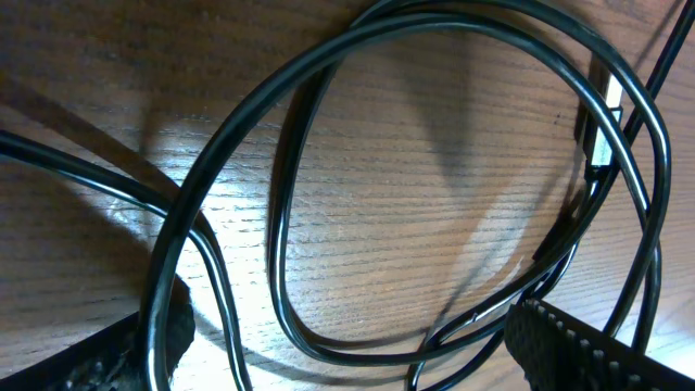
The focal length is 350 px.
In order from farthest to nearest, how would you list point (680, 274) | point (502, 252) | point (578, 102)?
point (680, 274)
point (502, 252)
point (578, 102)

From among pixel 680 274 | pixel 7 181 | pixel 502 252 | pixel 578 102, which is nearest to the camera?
pixel 7 181

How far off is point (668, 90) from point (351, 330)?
0.165m

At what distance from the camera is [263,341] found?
11.5cm

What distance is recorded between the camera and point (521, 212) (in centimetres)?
14.3

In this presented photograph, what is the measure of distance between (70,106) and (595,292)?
265 millimetres

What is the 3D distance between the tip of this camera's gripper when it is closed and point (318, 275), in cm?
2.1

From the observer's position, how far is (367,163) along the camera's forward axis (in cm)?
10.0

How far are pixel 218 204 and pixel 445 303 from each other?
0.347 ft

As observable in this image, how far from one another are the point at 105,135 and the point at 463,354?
0.176 m

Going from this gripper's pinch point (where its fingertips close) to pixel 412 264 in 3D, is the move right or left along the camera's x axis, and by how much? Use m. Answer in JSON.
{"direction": "right", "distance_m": 0.023}

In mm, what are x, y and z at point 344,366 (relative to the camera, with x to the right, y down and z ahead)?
(-2, 66, 137)

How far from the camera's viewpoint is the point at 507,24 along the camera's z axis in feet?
0.302

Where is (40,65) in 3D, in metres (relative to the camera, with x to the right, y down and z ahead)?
(-0.054, -0.023, 0.061)

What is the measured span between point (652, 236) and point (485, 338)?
8.7 cm

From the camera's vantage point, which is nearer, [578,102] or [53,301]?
[53,301]

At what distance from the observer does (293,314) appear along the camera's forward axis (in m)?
0.115

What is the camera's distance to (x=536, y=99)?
0.383 feet

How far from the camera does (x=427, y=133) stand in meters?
0.104

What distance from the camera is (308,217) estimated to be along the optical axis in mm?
100

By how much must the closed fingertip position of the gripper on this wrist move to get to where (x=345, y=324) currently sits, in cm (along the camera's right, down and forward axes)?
(-0.1, 1.3, 3.3)

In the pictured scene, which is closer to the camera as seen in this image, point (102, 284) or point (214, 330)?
point (102, 284)

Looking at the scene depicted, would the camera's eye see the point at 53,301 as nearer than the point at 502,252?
Yes

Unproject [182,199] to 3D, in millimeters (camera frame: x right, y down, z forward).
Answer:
(-35, 1, 74)

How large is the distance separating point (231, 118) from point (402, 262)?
79 mm

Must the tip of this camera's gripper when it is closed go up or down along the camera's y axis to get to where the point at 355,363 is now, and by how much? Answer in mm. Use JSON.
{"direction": "down", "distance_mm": 31}

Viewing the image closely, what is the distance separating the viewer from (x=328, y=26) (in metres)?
0.078
